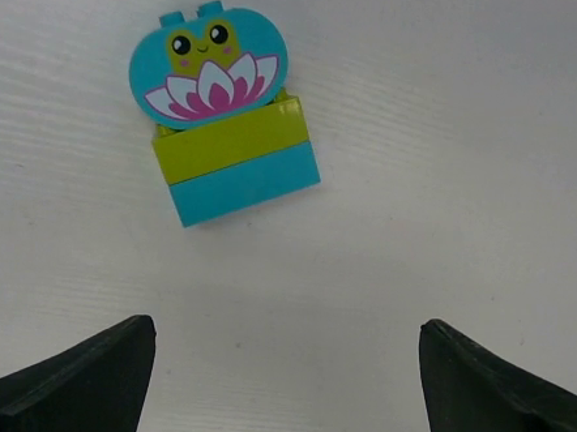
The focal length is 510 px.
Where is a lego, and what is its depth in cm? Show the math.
Position in the image: (233, 148)
Endpoints: (192, 20), (253, 203)
Size in pixels = sqrt((253 - 192)^2 + (203 - 20)^2) = 193 px
Actual size: about 7.5 cm
Distance = focal length * actual size / size in pixels = 510 * 7.5 / 193 = 19.8 cm
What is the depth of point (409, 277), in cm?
28.9
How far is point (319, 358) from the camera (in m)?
0.29
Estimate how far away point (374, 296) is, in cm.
28.8
